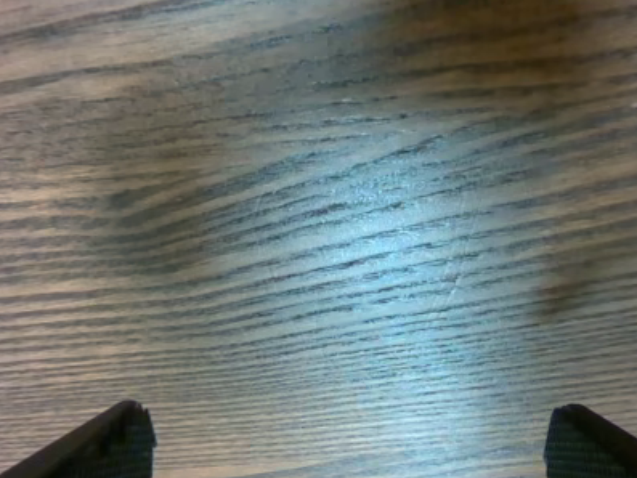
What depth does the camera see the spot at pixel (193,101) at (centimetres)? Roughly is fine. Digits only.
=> 9
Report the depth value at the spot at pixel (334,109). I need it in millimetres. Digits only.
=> 85
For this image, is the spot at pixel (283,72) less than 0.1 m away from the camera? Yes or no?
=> Yes.
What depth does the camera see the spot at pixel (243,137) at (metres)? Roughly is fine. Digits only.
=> 0.09
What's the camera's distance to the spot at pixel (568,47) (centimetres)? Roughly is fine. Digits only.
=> 7
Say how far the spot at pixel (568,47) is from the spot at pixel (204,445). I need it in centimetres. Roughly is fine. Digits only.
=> 13
